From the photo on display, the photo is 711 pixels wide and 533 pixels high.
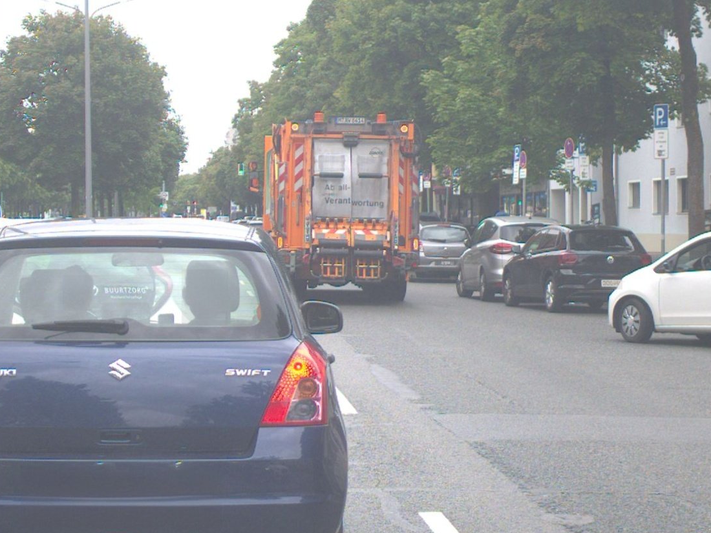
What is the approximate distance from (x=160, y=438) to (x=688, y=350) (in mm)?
19243

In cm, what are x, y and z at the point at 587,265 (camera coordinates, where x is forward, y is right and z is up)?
(3606, 376, 2)

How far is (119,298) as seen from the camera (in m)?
8.09

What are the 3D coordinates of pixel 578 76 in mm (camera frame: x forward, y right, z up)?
(42490, 4259, 3602)

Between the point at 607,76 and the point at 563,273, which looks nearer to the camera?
the point at 563,273

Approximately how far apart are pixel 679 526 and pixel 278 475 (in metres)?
3.97

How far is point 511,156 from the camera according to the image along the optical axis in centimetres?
5611

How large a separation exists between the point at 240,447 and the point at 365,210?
3006 cm

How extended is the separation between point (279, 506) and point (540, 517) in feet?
12.7

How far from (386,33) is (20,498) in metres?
55.7

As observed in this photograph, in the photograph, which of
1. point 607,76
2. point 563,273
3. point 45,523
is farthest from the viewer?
point 607,76

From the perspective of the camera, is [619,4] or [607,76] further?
[607,76]

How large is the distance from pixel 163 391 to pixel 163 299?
0.33 meters

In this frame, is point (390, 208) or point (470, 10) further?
point (470, 10)

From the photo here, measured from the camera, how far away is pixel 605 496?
12.4 meters

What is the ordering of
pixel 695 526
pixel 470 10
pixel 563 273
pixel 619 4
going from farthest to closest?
pixel 470 10 > pixel 619 4 > pixel 563 273 > pixel 695 526

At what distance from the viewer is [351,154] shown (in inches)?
1496

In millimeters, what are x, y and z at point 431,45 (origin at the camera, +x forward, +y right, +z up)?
(67421, 2306, 6663)

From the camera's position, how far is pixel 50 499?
7801 mm

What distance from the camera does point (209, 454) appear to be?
789 centimetres

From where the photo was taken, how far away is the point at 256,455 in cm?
793

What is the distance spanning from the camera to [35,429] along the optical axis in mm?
7835

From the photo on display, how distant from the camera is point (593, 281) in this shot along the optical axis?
3602 centimetres
